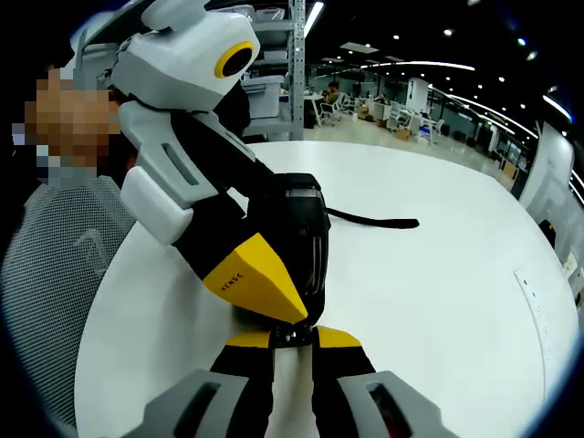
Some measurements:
Of point x=382, y=182 and the case at x=297, y=239, the one farther from the camera is point x=382, y=182.
The case at x=297, y=239 and point x=182, y=275 sit about 13.3 cm from each other.
Straight-line distance, point x=414, y=114 to point x=316, y=144: 451.1 cm.
